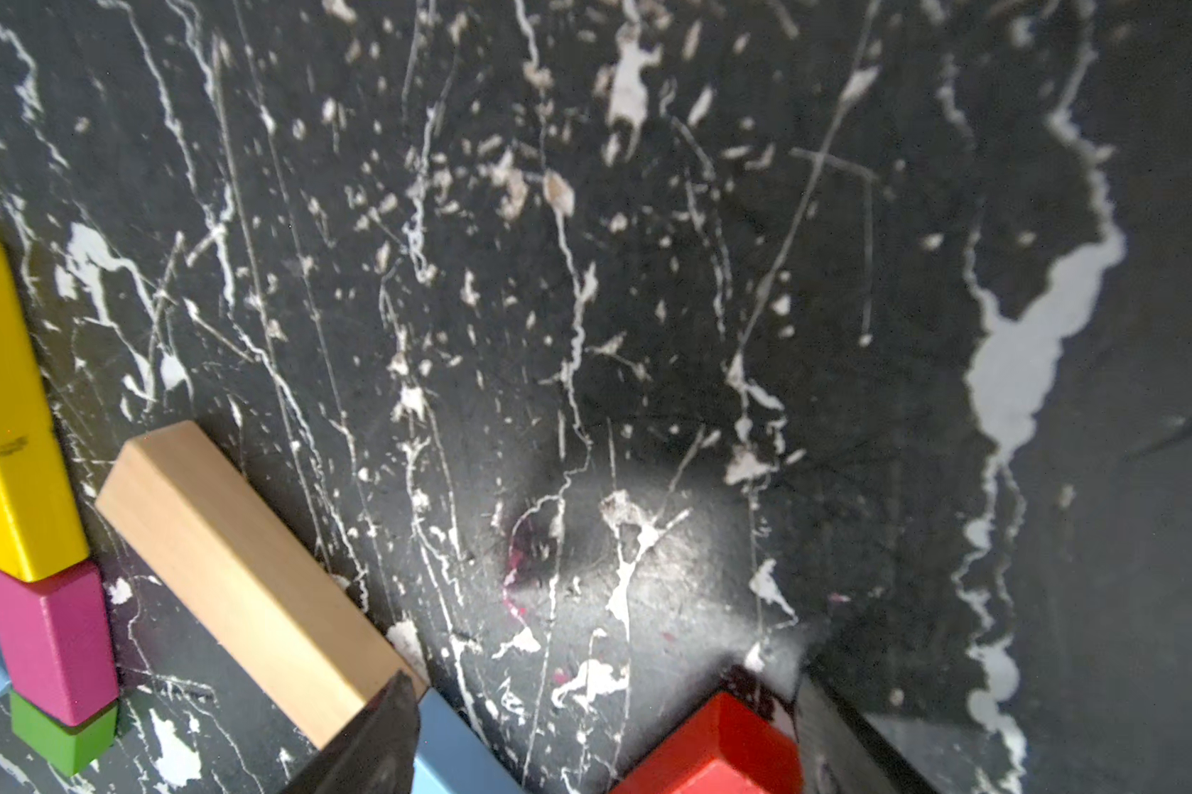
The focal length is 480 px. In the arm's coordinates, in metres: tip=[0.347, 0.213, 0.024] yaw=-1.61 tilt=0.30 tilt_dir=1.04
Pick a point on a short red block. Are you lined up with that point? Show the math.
Short red block: at (48, 615)
Spot straight below the gripper: (627, 652)
Error right in the picture ≈ -0.179 m
Error up in the picture ≈ -0.020 m (as if seen from straight overhead; perspective puts the point's pixel above the landing spot)
Picture right, in the arm's axes = (cos(yaw), sin(yaw)) = (cos(-1.61), sin(-1.61)) = (-0.039, -0.999)
Picture up, in the arm's axes = (-sin(yaw), cos(yaw)) = (0.999, -0.039)
Move = error right * picture right + error up * picture up = -0.179 * (-0.039, -0.999) + (-0.020) * (0.999, -0.039) = (-0.013, 0.180) m
Goal = tip + move = (0.347, 0.213) + (-0.013, 0.180) = (0.334, 0.393) m
Distance to move = sqrt((-0.013)^2 + 0.180^2) = 0.180 m
Lined up (within 0.02 m)? 0.180 >= 0.02, so no
